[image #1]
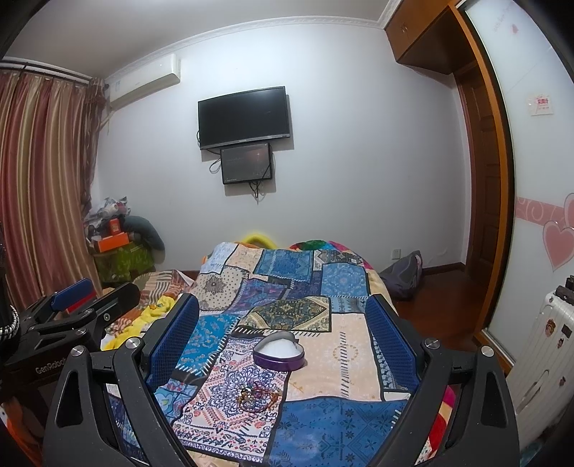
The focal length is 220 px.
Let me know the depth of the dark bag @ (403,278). 1.46 meters
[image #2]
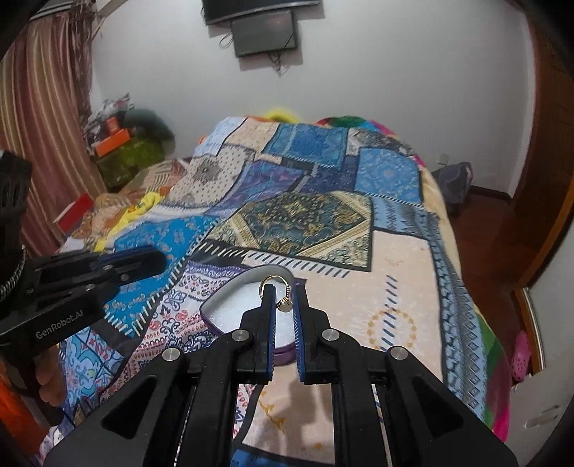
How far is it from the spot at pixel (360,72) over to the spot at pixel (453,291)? 1.37 meters
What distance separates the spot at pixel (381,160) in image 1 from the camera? 1.59 meters
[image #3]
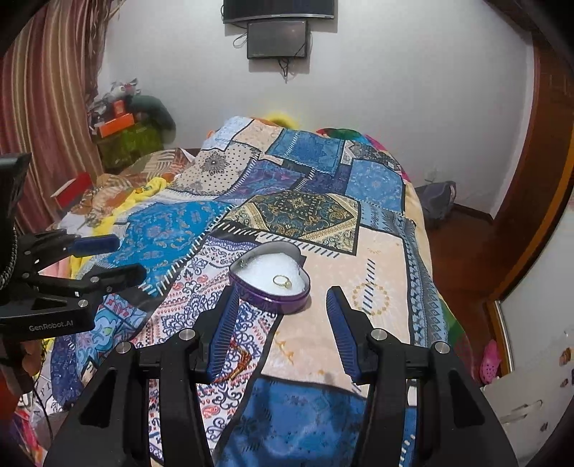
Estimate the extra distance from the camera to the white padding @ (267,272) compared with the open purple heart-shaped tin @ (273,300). 0.04 meters
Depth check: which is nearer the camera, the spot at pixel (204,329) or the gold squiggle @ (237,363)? The spot at pixel (204,329)
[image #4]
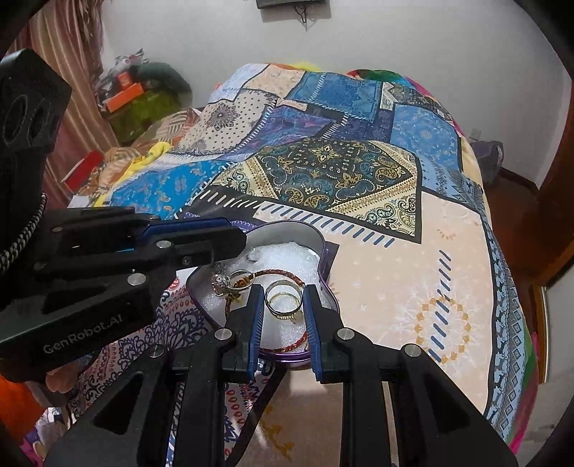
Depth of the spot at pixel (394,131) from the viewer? 0.45 meters
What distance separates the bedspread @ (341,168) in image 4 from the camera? 0.23 meters
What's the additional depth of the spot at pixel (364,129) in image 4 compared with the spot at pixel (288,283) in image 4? 0.30 meters
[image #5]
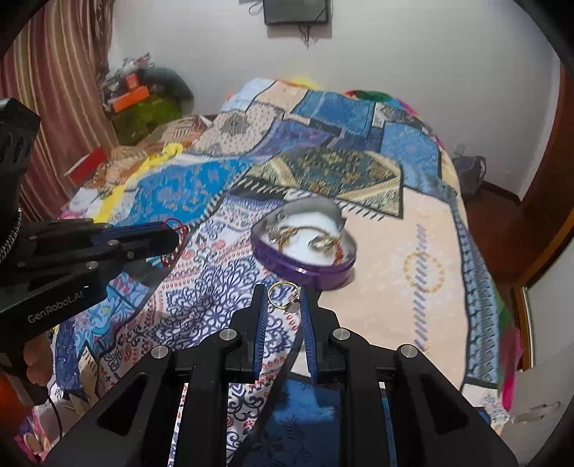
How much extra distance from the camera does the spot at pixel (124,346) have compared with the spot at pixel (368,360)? 0.09 meters
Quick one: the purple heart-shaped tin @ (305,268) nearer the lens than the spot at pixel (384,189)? Yes
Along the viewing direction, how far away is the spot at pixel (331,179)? 0.31 meters
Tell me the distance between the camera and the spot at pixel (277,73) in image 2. 1.13 meters
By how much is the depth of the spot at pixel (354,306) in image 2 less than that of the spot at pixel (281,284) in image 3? 0.05 meters
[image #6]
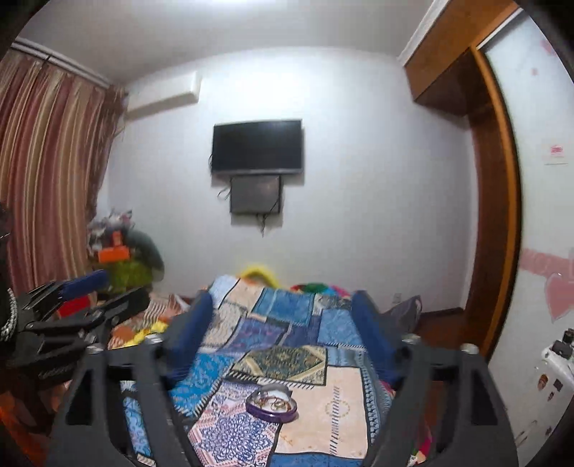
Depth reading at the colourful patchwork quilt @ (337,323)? 0.86 meters
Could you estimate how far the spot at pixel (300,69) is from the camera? 1.57 meters
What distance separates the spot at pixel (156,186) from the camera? 1.79 meters
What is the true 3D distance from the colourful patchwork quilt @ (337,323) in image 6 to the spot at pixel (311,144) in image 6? 1.34 meters
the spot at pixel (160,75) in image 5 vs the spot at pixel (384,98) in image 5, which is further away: The spot at pixel (160,75) in image 5
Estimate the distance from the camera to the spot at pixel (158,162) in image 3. 1.04 meters
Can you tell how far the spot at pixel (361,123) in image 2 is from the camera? 0.67 meters
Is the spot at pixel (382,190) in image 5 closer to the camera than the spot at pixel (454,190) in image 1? Yes
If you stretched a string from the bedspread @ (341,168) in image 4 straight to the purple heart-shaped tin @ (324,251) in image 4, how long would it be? 0.13 meters
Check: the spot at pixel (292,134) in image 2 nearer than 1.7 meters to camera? Yes
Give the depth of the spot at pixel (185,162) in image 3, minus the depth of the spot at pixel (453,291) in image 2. 0.83 meters
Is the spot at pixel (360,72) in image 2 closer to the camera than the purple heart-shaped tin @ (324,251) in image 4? No
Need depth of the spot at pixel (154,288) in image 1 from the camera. 1.17 meters
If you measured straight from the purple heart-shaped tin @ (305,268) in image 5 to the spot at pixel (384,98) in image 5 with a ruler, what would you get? 0.76 meters
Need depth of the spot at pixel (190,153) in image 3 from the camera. 1.04 meters
